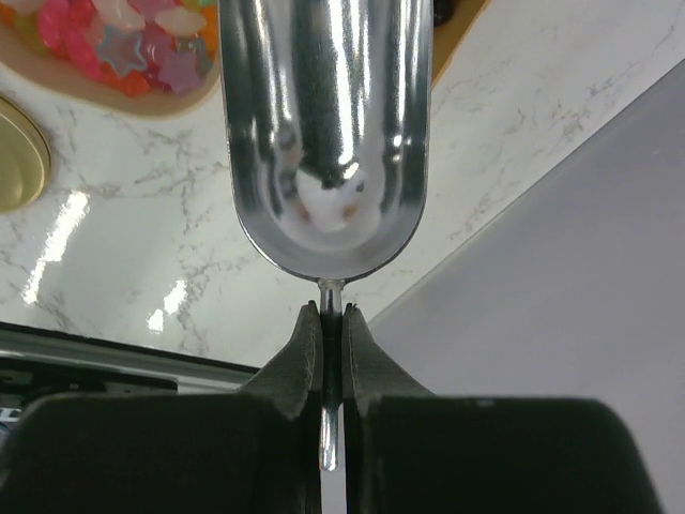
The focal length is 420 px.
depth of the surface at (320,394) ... 78 millimeters.
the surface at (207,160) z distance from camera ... 269 millimeters.
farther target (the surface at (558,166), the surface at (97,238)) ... The surface at (558,166).
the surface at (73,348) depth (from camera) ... 386 millimeters.
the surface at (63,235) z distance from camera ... 284 millimeters.
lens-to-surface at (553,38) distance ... 267 millimeters.
